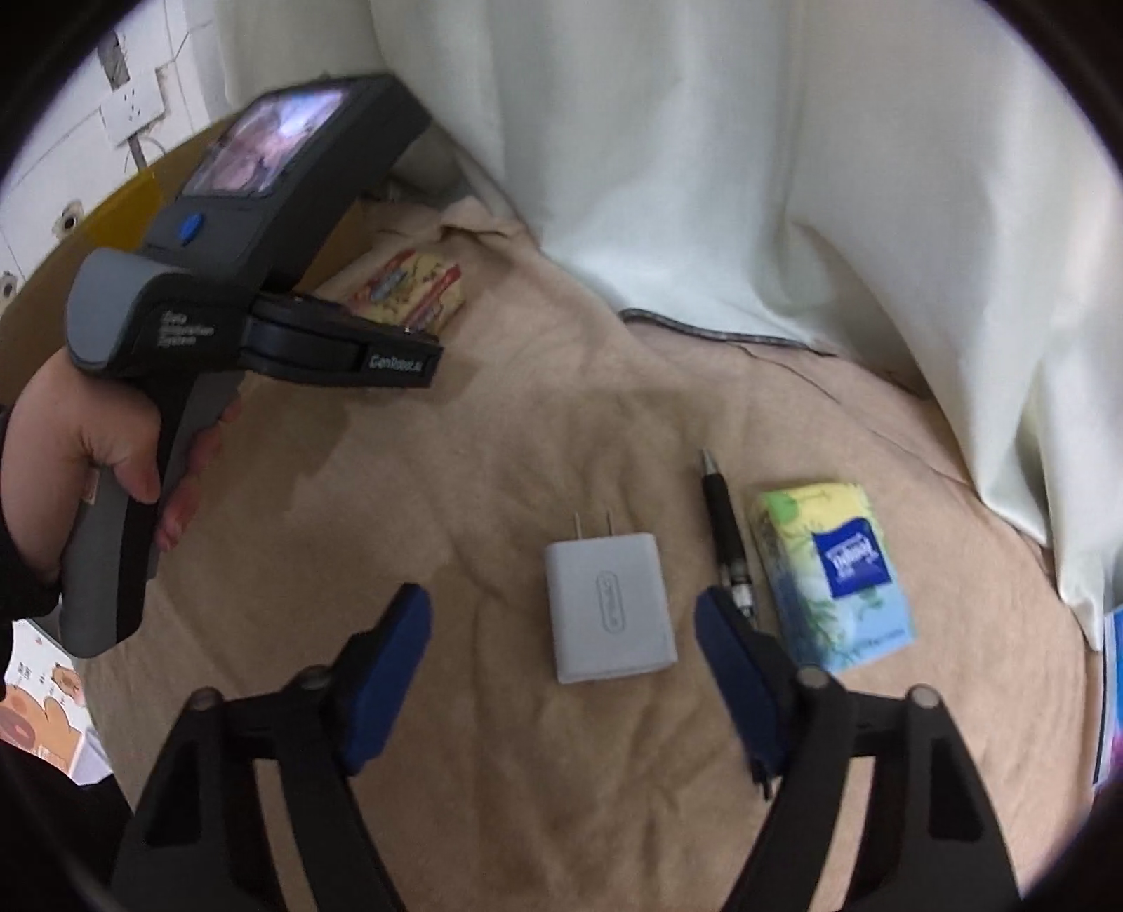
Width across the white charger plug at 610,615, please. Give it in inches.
about 1.4 inches
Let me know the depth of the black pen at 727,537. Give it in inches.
about 6.0 inches
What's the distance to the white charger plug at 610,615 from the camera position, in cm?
about 12.7 centimetres
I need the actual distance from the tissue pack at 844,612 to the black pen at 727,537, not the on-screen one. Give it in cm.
about 5.4 centimetres
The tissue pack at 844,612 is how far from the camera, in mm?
about 115 millimetres
